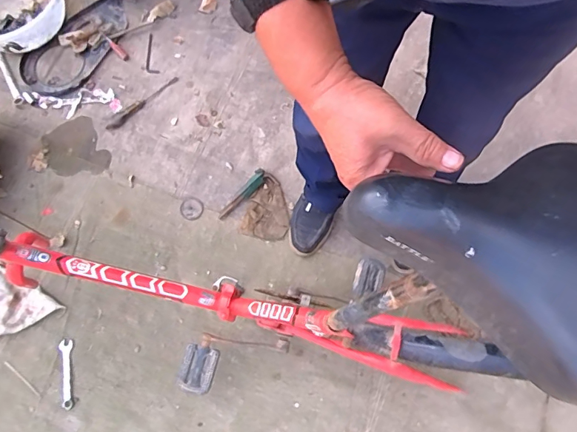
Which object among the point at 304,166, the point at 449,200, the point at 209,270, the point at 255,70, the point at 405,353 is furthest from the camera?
the point at 255,70

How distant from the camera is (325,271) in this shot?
104.3 centimetres

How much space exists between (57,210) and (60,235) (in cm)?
6.9

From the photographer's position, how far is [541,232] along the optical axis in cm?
28.0

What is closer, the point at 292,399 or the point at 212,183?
the point at 292,399

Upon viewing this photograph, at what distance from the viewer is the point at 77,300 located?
1.024 meters

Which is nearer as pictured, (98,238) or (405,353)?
(405,353)

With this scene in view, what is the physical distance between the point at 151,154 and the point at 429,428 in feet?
3.114

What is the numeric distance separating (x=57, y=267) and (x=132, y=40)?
0.799 m

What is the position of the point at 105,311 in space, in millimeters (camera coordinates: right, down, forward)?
(-435, 228, 1008)

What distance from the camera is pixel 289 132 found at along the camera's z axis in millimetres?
1158

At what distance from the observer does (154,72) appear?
125.9cm

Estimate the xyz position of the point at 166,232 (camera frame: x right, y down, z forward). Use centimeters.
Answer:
(-31.2, 4.2, 108.1)

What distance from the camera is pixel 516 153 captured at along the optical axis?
115.3 cm

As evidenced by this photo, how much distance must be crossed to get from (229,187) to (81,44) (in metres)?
0.606

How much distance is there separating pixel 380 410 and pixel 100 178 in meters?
0.889

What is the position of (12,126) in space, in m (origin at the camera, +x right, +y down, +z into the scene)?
(-0.774, -0.252, 1.188)

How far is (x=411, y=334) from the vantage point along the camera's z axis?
2.603ft

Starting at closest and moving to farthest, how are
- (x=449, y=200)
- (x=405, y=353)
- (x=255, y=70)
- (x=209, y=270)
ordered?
1. (x=449, y=200)
2. (x=405, y=353)
3. (x=209, y=270)
4. (x=255, y=70)

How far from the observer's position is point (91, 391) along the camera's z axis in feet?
3.122

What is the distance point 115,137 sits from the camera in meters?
1.125

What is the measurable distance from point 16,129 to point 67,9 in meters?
0.385

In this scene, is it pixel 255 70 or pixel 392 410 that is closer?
pixel 392 410
